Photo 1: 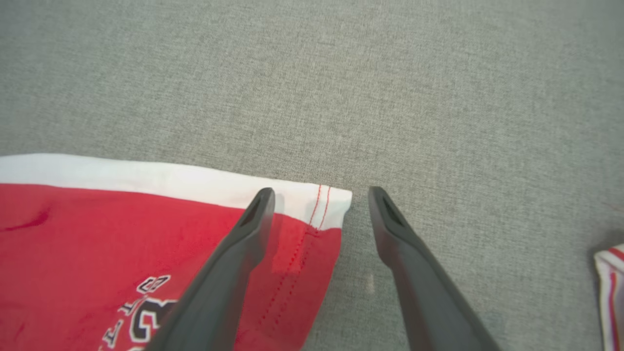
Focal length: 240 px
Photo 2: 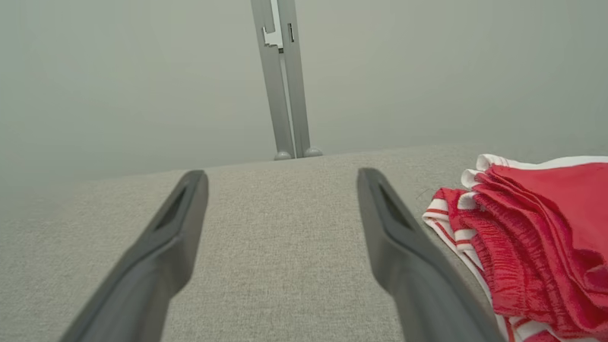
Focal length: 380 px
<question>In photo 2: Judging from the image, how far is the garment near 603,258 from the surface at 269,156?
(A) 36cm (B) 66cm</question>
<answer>B</answer>
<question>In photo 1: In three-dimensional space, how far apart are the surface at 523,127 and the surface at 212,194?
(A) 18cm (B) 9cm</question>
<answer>A</answer>
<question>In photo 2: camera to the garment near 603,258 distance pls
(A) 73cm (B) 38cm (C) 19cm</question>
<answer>C</answer>
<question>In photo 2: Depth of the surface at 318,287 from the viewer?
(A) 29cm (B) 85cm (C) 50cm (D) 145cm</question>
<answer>A</answer>
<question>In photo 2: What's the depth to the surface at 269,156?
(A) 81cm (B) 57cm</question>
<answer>A</answer>
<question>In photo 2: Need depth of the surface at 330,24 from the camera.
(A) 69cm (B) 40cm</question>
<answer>A</answer>
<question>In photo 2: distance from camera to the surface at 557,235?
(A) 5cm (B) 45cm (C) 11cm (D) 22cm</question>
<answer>D</answer>
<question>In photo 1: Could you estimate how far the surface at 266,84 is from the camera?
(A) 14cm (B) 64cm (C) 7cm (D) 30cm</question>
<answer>A</answer>
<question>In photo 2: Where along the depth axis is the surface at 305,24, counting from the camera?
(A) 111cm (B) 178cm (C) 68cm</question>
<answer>C</answer>
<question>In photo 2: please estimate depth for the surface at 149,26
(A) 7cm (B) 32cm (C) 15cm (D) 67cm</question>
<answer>D</answer>
